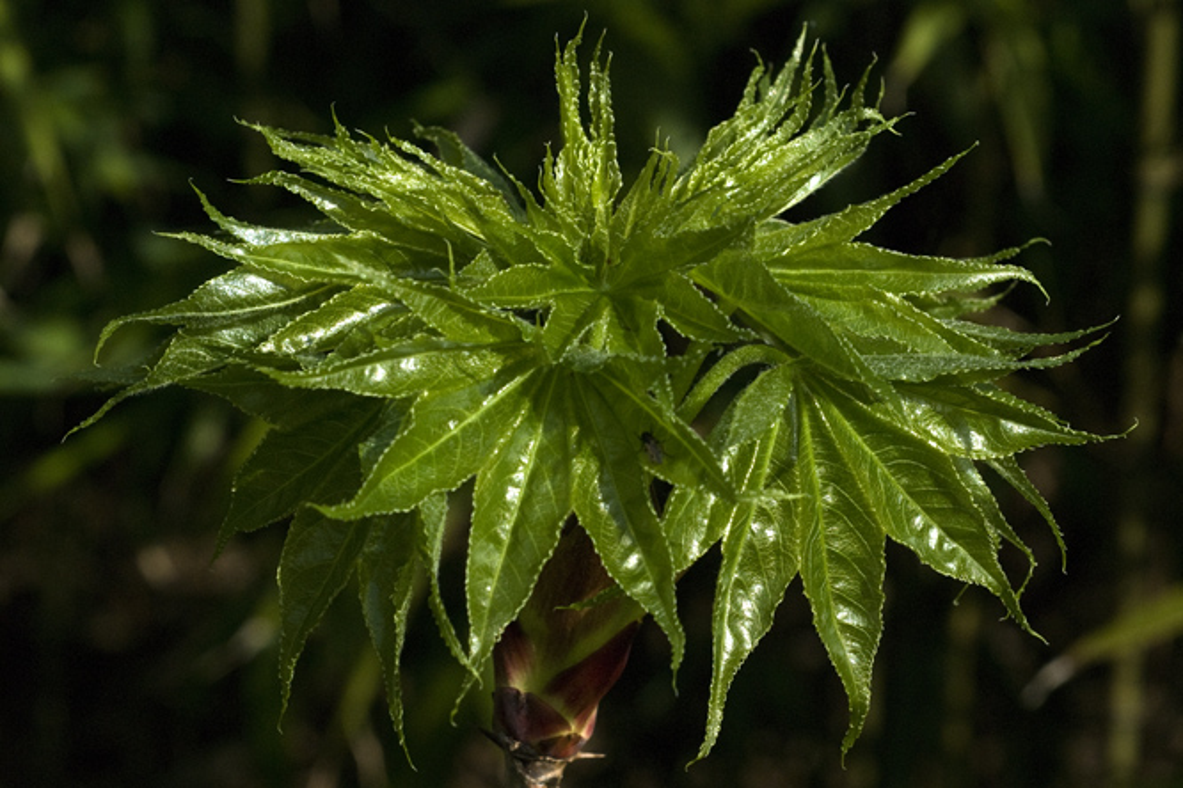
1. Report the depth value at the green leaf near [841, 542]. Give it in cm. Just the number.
37.5
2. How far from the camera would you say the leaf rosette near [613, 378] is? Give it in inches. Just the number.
14.1
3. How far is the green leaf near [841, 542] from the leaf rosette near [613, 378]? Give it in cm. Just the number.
5.9
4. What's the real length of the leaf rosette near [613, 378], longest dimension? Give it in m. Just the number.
0.198
